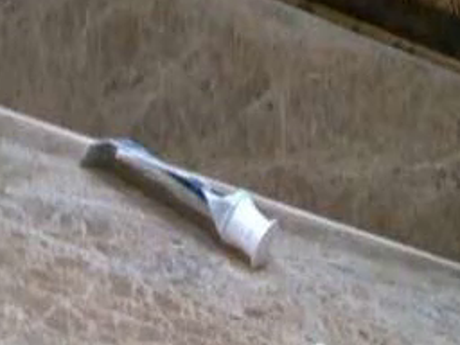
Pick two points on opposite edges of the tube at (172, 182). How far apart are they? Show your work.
Physical span ≈ 13.7 cm
Edge pixels: (101, 140), (270, 240)
Apparent span = √((270 - 101)² + (240 - 140)²) = 196 px
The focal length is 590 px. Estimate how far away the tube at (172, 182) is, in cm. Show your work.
Depth = focal length × physical span / apparent span = 590 × 13.7 / 196 = 41.2 cm
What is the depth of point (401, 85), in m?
0.491
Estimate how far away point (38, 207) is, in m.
0.358
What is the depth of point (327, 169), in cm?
50.4
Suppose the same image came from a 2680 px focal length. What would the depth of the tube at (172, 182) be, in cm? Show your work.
Depth = focal length × physical span / apparent span = 2680 × 13.7 / 196 = 187.3 cm
